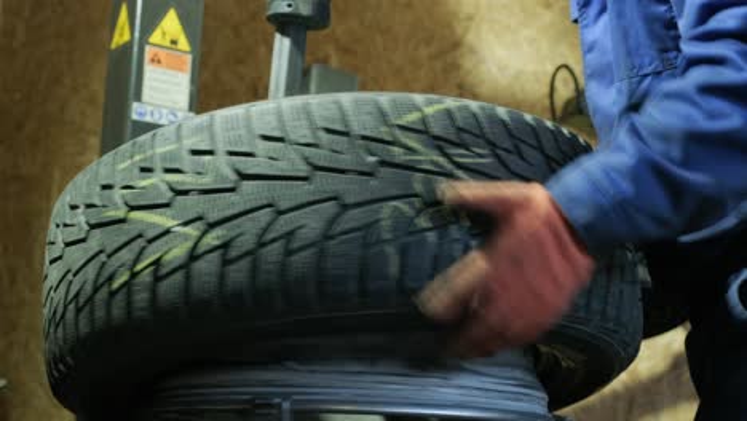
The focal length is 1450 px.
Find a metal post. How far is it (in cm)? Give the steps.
Pixel: (288, 61)
Edges: (283, 96), (294, 24)
Apparent span = √((294 − 283)² + (96 − 24)²) = 73 px
Actual span ≈ 10.7 cm
Depth = focal length × actual span ÷ apparent span = 1450 × 10.7 ÷ 73 = 212.5 cm
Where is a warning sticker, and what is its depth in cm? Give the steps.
Pixel: (166, 78)
Edges: (160, 48), (176, 109)
Apparent span = √((176 − 160)² + (109 − 48)²) = 63 px
Actual span ≈ 10.2 cm
Depth = focal length × actual span ÷ apparent span = 1450 × 10.2 ÷ 63 = 234.8 cm
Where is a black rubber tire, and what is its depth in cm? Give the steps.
Pixel: (297, 236)
Edges: (48, 260), (628, 251)
Apparent span = √((628 − 48)² + (260 − 251)²) = 580 px
Actual span ≈ 57.2 cm
Depth = focal length × actual span ÷ apparent span = 1450 × 57.2 ÷ 580 = 143.0 cm
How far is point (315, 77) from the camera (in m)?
2.461
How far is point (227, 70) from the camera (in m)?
2.771
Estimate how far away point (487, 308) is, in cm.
128.5
